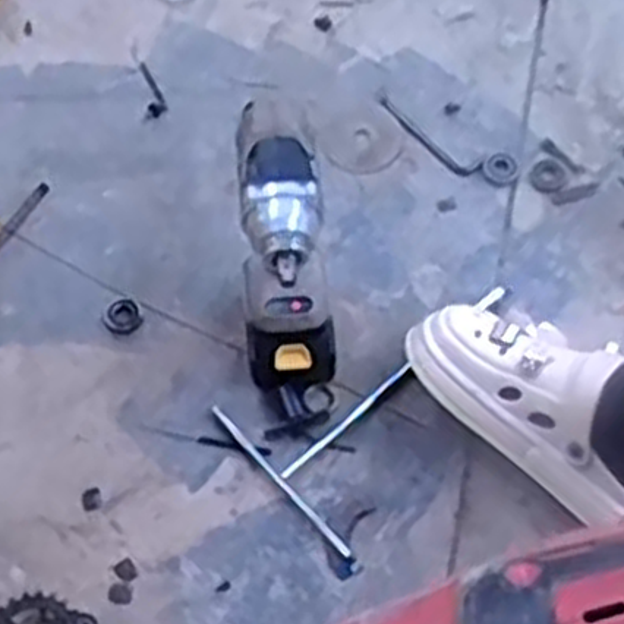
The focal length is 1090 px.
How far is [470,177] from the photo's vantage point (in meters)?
1.197

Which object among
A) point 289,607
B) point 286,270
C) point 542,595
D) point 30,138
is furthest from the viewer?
point 30,138

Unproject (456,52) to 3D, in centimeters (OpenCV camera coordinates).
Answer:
(16.6, -29.5, 128.7)

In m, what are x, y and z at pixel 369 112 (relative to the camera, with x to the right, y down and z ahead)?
(0.064, -0.218, 1.231)

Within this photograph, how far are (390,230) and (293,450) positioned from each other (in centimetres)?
27.3

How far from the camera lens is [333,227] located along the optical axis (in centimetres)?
115.1

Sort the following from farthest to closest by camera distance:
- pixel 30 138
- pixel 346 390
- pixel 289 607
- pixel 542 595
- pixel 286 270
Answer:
pixel 30 138, pixel 346 390, pixel 289 607, pixel 286 270, pixel 542 595

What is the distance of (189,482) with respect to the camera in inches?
39.49

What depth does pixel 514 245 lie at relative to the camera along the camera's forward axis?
3.793 ft

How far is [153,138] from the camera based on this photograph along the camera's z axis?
3.939 feet

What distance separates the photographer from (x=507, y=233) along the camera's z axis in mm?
1164

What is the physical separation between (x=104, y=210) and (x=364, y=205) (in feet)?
0.889

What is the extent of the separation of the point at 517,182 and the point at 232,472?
46.3 centimetres

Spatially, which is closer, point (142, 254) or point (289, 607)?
point (289, 607)

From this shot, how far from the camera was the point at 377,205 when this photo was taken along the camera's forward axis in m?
1.173

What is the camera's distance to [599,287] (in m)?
1.140

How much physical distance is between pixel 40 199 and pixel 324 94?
331mm

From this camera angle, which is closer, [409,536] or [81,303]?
[409,536]

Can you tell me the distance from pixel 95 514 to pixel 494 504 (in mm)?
372

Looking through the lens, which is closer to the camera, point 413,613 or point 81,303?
point 413,613

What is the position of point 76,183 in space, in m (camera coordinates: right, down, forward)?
(-0.248, -0.133, 1.178)

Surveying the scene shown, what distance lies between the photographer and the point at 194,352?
1072mm

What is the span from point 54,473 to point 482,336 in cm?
41.4
